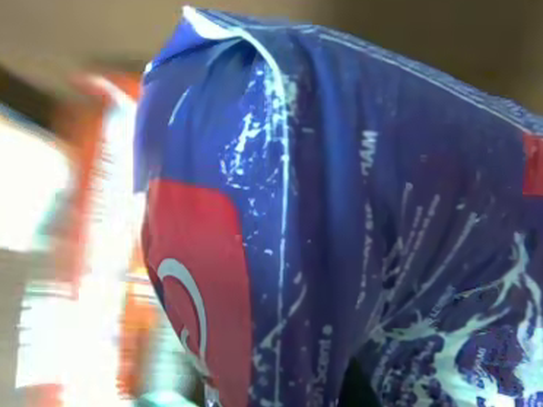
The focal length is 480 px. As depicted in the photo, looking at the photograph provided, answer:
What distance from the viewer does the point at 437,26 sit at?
0.641 feet

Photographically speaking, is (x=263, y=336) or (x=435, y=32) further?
(x=435, y=32)

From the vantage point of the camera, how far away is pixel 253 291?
0.210 feet

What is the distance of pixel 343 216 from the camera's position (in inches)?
2.58

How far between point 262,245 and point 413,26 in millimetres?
166

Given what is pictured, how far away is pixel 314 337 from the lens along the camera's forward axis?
0.209ft

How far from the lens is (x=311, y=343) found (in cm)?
6.4

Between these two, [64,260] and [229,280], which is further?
[64,260]

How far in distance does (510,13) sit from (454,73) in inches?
1.27

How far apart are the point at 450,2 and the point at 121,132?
0.473 feet

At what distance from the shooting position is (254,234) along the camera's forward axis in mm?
64

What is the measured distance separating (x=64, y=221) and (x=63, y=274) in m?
0.022

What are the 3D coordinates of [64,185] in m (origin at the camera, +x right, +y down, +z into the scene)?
(-0.083, -0.007, 0.193)

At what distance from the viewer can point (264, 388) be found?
63mm

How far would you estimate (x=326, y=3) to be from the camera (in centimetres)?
19.9

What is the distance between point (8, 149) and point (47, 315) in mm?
68

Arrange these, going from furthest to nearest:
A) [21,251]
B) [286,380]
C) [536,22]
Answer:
[21,251], [536,22], [286,380]

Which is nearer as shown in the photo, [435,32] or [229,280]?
[229,280]

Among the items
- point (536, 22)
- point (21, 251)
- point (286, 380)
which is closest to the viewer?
point (286, 380)

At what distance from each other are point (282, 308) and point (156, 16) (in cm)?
18.0

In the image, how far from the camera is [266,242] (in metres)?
0.063

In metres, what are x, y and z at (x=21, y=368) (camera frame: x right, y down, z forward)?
(-0.118, 0.078, 0.224)

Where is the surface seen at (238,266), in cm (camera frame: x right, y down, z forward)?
(-0.4, 0.9, 6.5)
